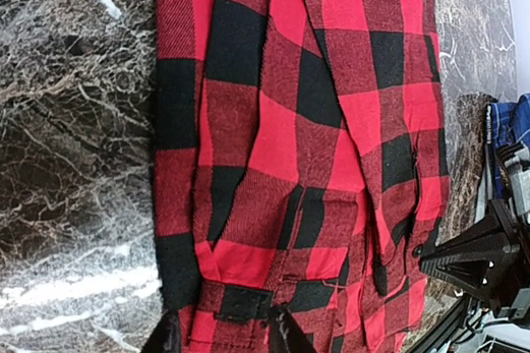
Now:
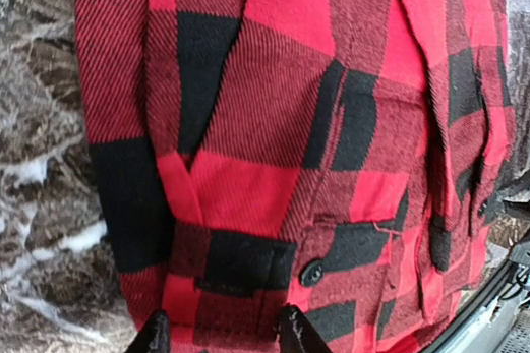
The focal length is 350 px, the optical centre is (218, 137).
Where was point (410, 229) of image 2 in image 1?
[352, 284]
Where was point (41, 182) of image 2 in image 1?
[126, 257]
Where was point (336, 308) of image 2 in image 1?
hidden
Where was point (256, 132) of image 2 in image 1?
[251, 229]
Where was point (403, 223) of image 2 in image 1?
[346, 280]
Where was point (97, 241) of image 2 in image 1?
[154, 291]
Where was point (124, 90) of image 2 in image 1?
[180, 206]
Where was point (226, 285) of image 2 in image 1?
[232, 316]
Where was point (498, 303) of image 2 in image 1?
[451, 346]
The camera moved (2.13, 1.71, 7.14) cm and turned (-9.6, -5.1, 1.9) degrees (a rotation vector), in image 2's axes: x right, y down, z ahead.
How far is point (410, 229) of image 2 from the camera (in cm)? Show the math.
Match in image 1: (352, 284)
Lens distortion: too large to triangulate
Estimated depth ≈ 15.4 cm
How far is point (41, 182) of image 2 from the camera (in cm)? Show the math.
Match in image 1: (126, 257)
Lens distortion: too large to triangulate
Estimated depth ≈ 8.5 cm
